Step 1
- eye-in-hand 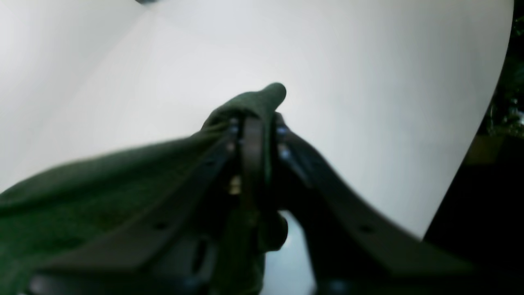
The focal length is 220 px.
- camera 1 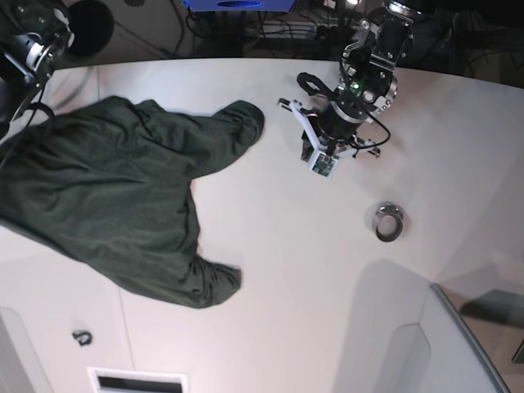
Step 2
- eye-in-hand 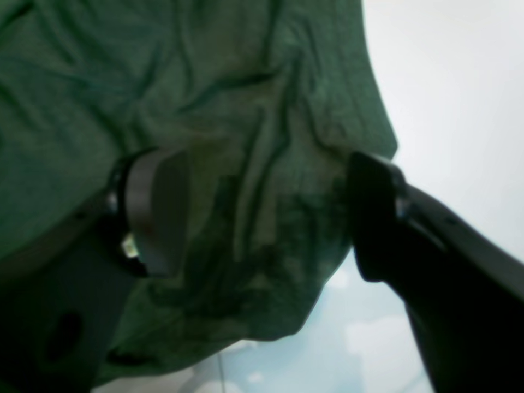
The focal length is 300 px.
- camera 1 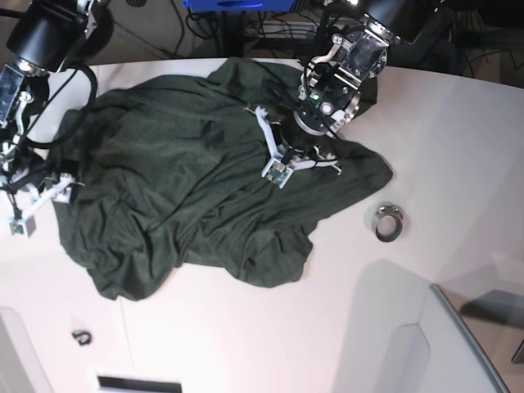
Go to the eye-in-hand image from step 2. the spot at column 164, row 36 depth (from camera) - 16.5 cm
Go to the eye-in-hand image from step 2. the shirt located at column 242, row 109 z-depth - 16.4 cm
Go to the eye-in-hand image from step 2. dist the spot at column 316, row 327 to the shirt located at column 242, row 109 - 16.3 cm
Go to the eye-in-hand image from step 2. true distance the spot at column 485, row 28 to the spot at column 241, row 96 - 15.7 cm
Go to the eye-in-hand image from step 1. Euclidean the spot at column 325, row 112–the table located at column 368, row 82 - 7.5 cm
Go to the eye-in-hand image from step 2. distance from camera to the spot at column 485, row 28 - 18.0 cm
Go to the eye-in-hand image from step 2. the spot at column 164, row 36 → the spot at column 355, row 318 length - 22.1 cm
